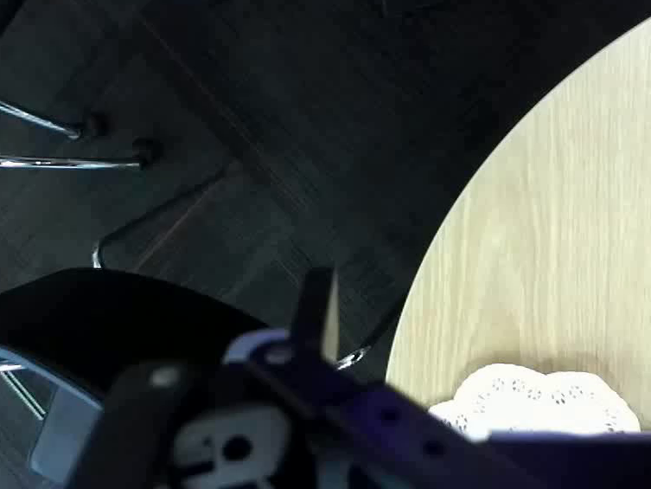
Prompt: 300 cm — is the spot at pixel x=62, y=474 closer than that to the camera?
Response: yep

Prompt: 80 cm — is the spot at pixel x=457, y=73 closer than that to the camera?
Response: nope

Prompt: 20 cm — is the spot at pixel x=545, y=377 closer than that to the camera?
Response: nope

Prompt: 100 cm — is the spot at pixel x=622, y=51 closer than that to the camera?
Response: yep

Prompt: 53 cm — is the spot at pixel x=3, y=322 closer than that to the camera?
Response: nope

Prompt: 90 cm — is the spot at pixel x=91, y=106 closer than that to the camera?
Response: nope

